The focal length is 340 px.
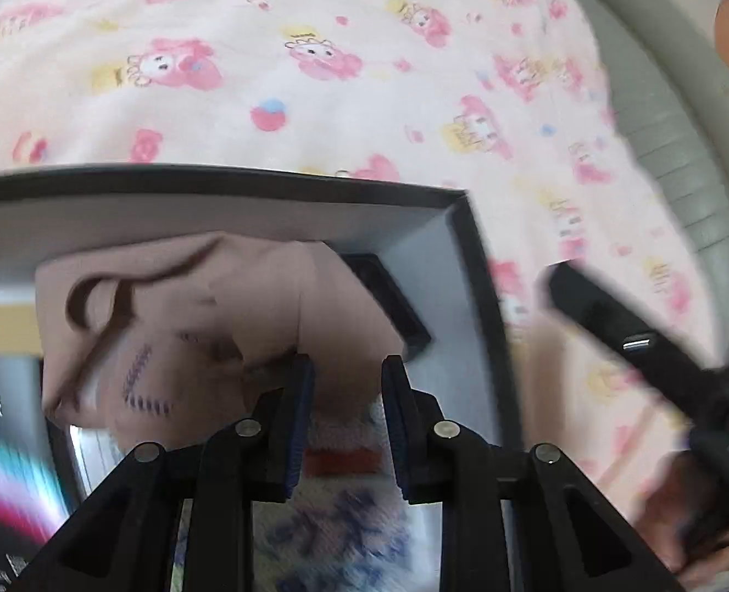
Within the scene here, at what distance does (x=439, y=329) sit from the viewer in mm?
170

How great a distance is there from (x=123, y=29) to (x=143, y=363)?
27.1 centimetres

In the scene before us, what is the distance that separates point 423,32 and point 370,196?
372 millimetres

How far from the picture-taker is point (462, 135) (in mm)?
314

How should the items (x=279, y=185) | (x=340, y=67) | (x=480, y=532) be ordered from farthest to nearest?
(x=340, y=67)
(x=279, y=185)
(x=480, y=532)

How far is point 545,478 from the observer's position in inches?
2.36

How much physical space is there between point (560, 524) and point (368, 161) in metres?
0.25

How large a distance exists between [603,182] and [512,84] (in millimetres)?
188

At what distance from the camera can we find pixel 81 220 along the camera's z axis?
0.08 meters

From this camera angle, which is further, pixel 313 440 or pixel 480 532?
pixel 313 440

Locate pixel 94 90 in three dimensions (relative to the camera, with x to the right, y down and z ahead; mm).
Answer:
(-179, -136, 139)

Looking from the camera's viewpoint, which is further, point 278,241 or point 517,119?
point 517,119

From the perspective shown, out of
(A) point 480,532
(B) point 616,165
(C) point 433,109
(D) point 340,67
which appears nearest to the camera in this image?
(A) point 480,532

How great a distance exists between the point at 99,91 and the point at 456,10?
0.47 metres

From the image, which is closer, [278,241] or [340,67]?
[278,241]

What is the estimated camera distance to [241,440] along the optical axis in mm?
72

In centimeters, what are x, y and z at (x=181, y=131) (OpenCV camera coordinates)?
(-11.6, -10.5, 17.4)

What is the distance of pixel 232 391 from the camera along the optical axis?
0.13 meters

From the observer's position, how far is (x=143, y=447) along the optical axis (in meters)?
0.07

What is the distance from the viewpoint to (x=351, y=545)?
14.2 centimetres

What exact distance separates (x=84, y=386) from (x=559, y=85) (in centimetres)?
65.2

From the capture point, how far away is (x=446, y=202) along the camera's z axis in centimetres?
15.1

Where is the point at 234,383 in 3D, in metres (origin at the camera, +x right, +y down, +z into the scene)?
(-0.052, 0.036, 0.127)
